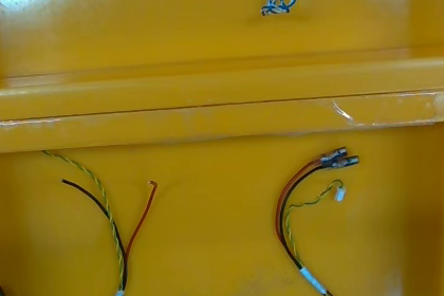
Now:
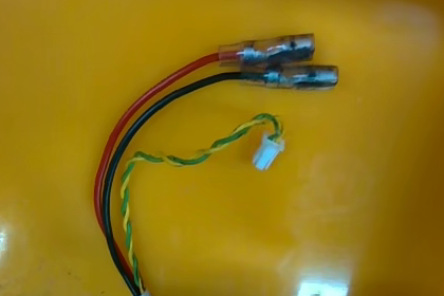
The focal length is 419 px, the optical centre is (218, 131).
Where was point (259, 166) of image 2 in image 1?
[338, 199]
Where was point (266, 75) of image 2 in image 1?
[332, 165]
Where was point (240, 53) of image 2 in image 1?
[321, 159]
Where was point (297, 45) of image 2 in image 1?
[340, 152]
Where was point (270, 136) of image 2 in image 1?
[339, 187]
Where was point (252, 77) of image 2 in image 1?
[326, 167]
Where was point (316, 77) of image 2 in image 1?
[350, 161]
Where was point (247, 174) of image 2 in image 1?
[334, 204]
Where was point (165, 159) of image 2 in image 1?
[303, 204]
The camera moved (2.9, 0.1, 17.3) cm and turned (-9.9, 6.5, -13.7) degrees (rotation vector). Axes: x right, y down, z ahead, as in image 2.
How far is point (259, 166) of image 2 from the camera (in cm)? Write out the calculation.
Match in image 1: (338, 199)
Lens distortion: small
Without the rotation = (338, 199) rotated by (9.9, -6.5, 13.7) degrees = (277, 146)
Disparity in y = 146 − 166 = -20 px
Pixels from centre = 146 − 131 = 15 px
Depth = (focal length × move down − pixels from centre × move ahead) ÷ disparity = (419 × 0.1 − 15 × 17.3) ÷ (-20) = (41.9 − 259.5) ÷ (-20) = -217.6 ÷ (-20) = 10.9 cm
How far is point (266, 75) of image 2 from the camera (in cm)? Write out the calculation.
Match in image 1: (332, 165)
Lens distortion: small
Without the rotation = (332, 165) rotated by (9.9, -6.5, 13.7) degrees = (280, 113)
Disparity in y = 113 − 75 = 38 px
Pixels from centre = 113 − 131 = -18 px
Depth = (focal length × move down − pixels from centre × move ahead) ÷ disparity = (419 × 0.1 − (-18) × 17.3) ÷ 38 = (41.9 − (-311.4)) ÷ 38 = 353.3 ÷ 38 = 9.3 cm
